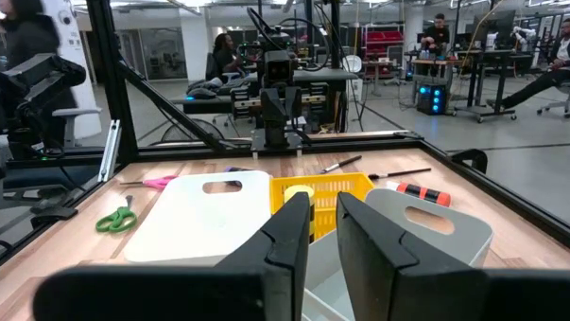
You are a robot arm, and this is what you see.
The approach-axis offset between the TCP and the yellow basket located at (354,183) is 35.2cm.
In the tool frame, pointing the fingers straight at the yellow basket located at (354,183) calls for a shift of 8.6cm right and 16.5cm down.
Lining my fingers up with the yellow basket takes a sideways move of 8.6cm right.
